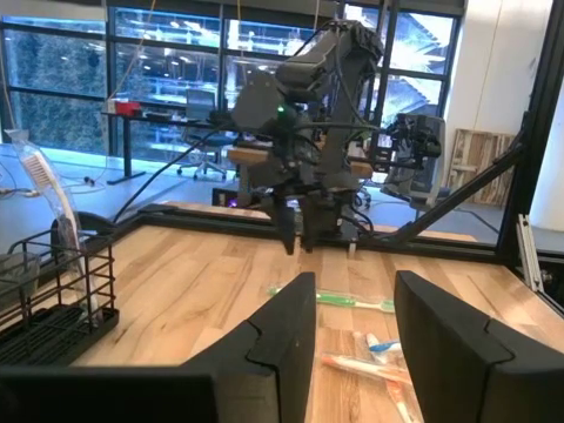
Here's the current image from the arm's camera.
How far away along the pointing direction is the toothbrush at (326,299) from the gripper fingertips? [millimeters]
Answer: about 371 millimeters
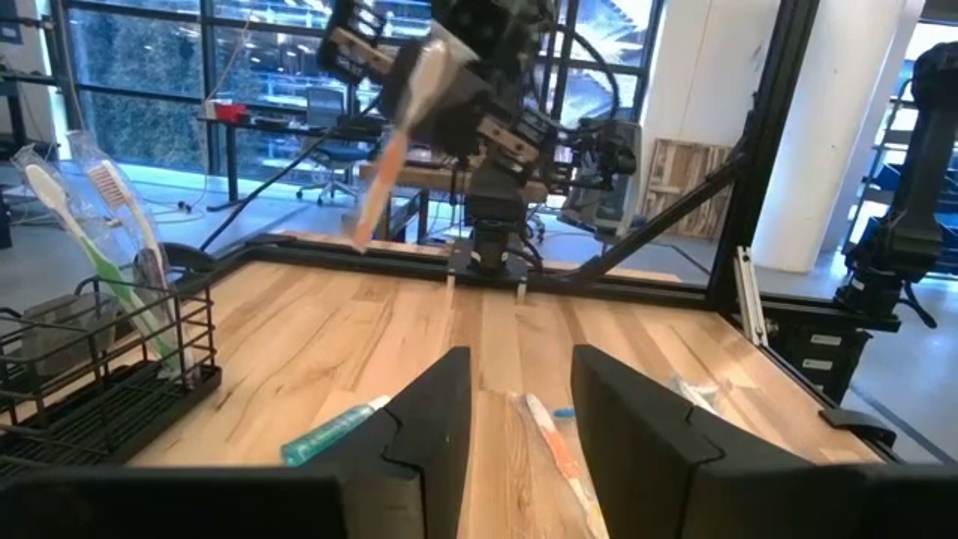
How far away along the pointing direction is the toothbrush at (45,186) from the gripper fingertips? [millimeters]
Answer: about 221 millimeters
